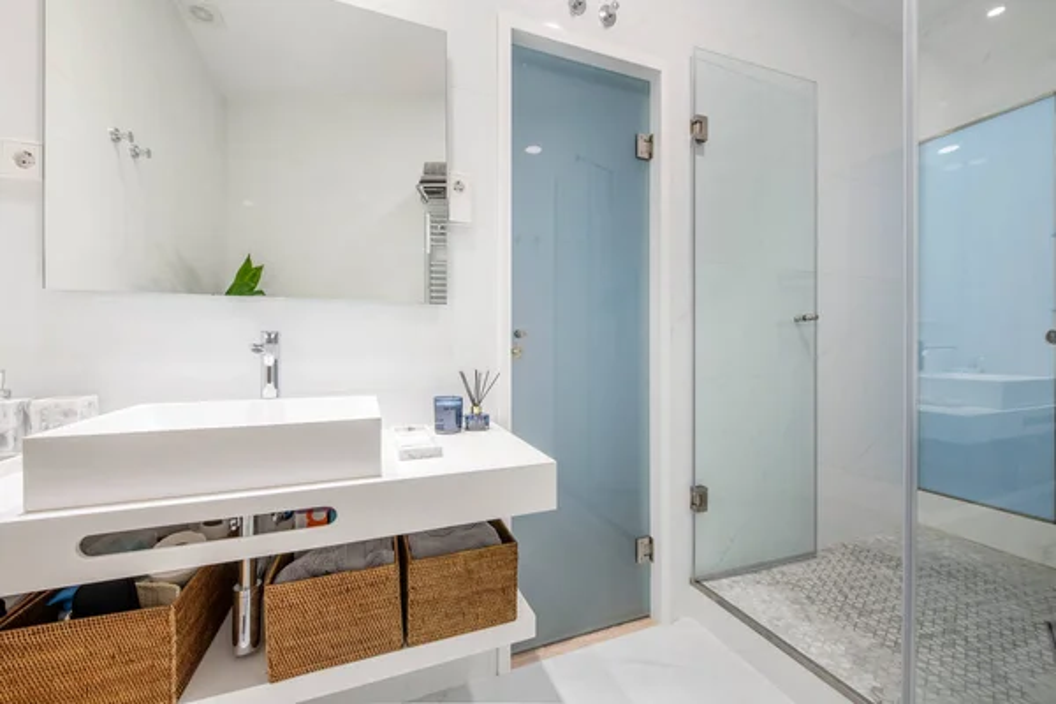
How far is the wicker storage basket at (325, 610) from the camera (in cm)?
87.9
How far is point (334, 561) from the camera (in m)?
0.95
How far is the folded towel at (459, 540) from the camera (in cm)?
104.8
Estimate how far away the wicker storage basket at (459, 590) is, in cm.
97.4
